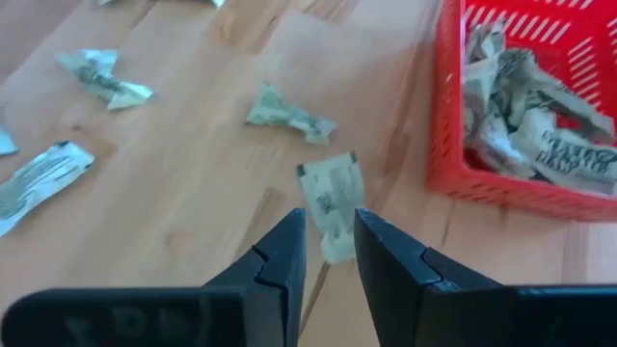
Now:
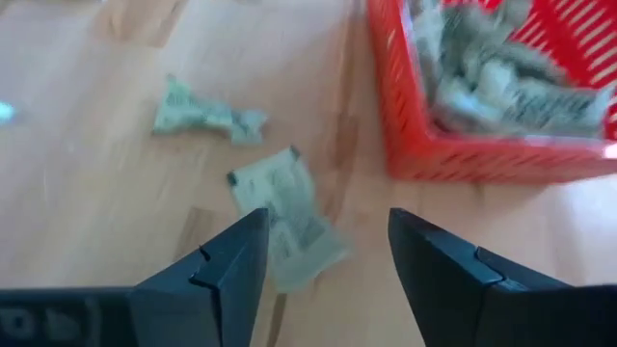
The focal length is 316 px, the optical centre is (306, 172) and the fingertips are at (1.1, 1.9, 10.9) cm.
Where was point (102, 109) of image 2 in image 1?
[209, 100]
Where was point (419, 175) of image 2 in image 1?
[452, 194]
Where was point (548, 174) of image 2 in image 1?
[568, 212]
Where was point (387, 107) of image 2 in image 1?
[436, 132]
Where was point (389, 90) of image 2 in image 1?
[441, 118]
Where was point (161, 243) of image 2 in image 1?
[242, 212]
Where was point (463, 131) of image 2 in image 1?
[495, 164]
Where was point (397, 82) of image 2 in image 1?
[447, 114]
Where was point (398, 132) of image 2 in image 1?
[441, 156]
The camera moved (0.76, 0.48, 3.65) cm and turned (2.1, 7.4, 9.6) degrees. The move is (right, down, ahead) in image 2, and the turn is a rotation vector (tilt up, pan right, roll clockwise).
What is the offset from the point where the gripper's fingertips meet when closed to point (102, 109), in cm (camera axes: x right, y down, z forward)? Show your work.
Match in image 1: (209, 100)
Lens distortion: small
With the camera's turn undone = (209, 100) rotated by (-2.1, -7.4, -9.6) degrees = (153, 130)
Shift in x = 153 - 102 = 51 px
Pixels from centre = 153 - 306 = -153 px
Depth = (focal length · move right - pixels from centre · move ahead) / shift = (316 · 0.76 - (-153) · 3.65) / 51 = (240.16 - (-558.45)) / 51 = 798.61 / 51 = 15.7 cm
Right of the camera = (x - centre x) · depth / focal length = (102 - 306) · 15.7 / 316 = -10.1 cm
Down from the camera = (y - centre y) · depth / focal length = (109 - 172) · 15.7 / 316 = -3.1 cm
Offset = (right, down, depth) - fingertips = (-10.1, -3.1, 15.7) - (1.1, 1.9, 10.9) = (-11.2, -5.0, 4.8) cm
Between the fingers? no
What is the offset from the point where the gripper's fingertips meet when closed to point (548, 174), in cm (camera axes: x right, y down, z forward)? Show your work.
Match in image 1: (568, 212)
Lens distortion: small
With the camera's turn undone = (568, 212) rotated by (-2.1, -7.4, -9.6) degrees = (510, 182)
Shift in x = 510 - 548 = -38 px
Pixels from centre = 510 - 306 = 204 px
Depth = (focal length · move right - pixels from centre · move ahead) / shift = (316 · 0.76 - 204 · 3.65) / (-38) = (240.16 - 744.6) / (-38) = -504.44 / (-38) = 13.3 cm
Right of the camera = (x - centre x) · depth / focal length = (548 - 306) · 13.3 / 316 = 10.2 cm
Down from the camera = (y - centre y) · depth / focal length = (174 - 172) · 13.3 / 316 = 0.1 cm
Offset = (right, down, depth) - fingertips = (10.2, 0.1, 13.3) - (1.1, 1.9, 10.9) = (9.1, -1.8, 2.4) cm
Between the fingers? no
